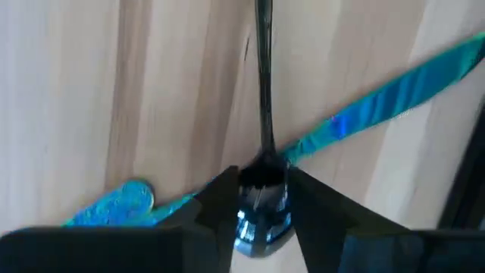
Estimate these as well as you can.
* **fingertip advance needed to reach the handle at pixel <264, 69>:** 0.9 in
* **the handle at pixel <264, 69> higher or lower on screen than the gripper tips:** higher
